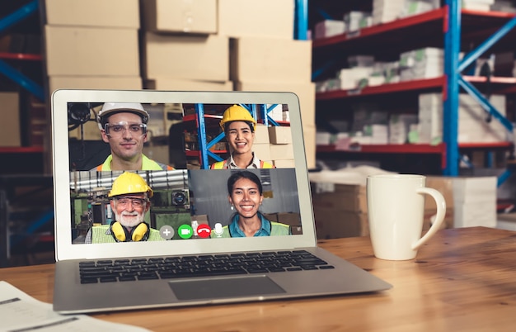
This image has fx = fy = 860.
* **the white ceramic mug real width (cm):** 9.8
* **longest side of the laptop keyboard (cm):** 26.3
